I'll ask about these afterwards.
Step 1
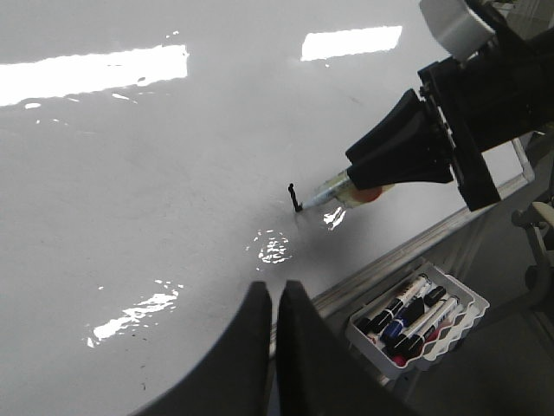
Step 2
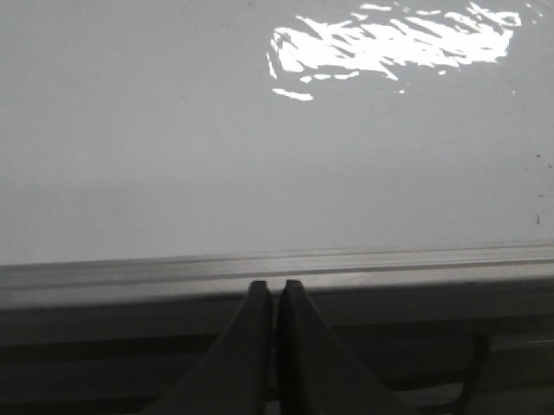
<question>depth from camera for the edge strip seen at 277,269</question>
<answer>~18.8 cm</answer>
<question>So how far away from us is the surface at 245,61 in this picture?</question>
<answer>~20.8 cm</answer>
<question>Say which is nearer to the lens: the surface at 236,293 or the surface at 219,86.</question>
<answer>the surface at 236,293</answer>
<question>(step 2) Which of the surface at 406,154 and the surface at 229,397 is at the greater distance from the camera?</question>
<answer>the surface at 406,154</answer>
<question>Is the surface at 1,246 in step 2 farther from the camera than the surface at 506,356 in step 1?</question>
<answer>no</answer>
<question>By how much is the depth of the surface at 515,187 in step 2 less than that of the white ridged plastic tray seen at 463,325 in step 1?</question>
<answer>40.7 cm</answer>
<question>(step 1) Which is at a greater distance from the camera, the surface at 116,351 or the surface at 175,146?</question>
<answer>the surface at 175,146</answer>
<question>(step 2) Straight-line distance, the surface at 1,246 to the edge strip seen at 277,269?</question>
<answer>~12.0 cm</answer>
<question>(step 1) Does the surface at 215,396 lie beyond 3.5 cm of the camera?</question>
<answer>yes</answer>
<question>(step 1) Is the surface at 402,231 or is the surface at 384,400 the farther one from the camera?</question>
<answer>the surface at 402,231</answer>
